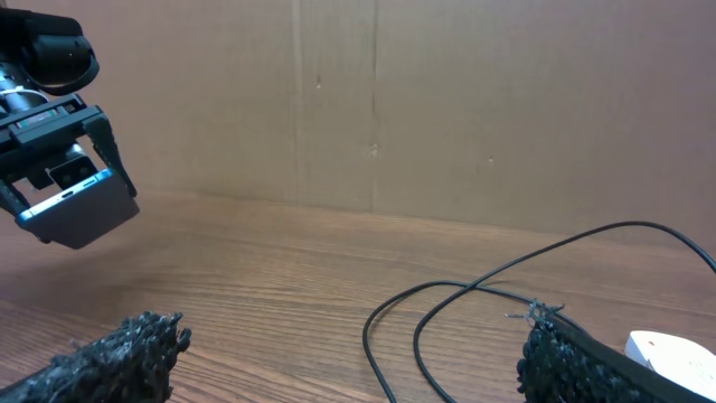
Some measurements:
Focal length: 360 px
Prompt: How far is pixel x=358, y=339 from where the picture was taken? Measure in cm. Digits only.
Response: 37.6

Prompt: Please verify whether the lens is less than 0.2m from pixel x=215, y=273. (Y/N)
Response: N

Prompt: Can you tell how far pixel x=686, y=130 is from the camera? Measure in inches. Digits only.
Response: 18.8

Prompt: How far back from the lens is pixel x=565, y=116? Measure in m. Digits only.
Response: 0.516

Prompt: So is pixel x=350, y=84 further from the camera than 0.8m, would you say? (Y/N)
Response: N

